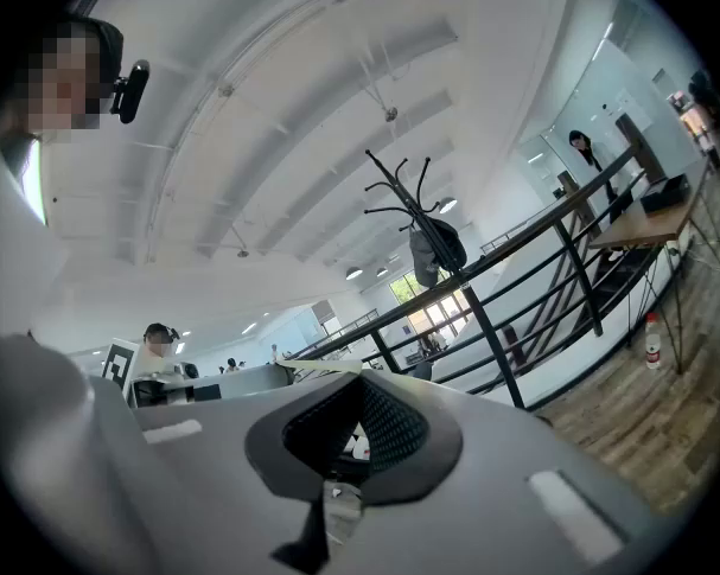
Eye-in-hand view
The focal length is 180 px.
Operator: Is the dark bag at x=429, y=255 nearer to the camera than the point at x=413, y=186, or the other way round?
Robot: dark bag at x=429, y=255
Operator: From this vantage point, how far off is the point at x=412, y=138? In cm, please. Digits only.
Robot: 294.0
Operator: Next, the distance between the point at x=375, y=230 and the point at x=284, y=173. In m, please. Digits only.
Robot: 3.484
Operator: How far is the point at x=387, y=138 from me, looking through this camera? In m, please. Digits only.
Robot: 2.786
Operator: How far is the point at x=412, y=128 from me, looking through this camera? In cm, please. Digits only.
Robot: 269.6
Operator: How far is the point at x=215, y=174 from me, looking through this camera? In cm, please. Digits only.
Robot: 186.3
